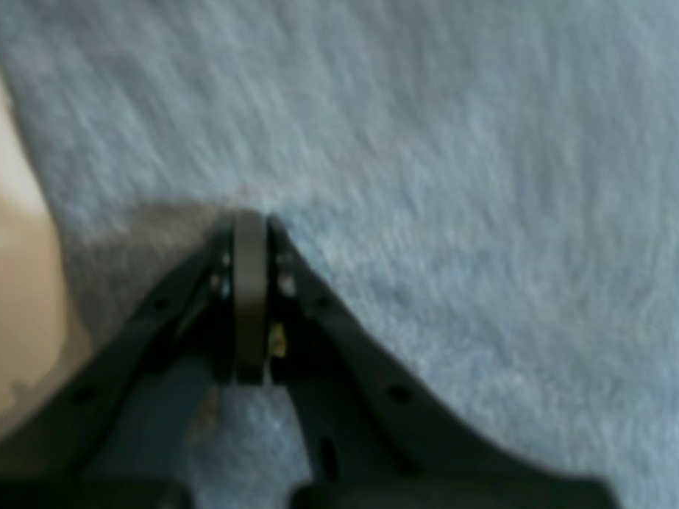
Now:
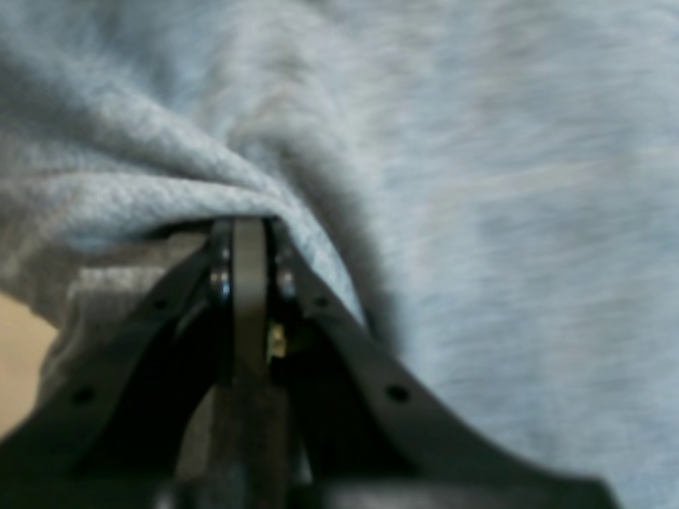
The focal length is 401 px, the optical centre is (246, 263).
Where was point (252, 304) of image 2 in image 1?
moved
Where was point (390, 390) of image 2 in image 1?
on the gripper
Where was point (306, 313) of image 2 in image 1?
on the gripper
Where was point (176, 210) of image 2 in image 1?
moved
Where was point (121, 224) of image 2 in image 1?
moved
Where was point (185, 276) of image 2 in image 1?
on the gripper
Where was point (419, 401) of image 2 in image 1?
on the gripper
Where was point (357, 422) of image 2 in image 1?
on the gripper
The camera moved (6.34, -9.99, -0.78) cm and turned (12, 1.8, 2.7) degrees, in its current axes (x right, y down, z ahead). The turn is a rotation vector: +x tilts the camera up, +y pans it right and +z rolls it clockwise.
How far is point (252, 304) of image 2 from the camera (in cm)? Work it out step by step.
Match in image 1: it moved, so can't triangulate
Depth ≈ 10.0 cm
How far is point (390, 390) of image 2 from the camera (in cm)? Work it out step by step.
Match in image 1: it moves with the camera, so can't triangulate
Depth ≈ 6.4 cm
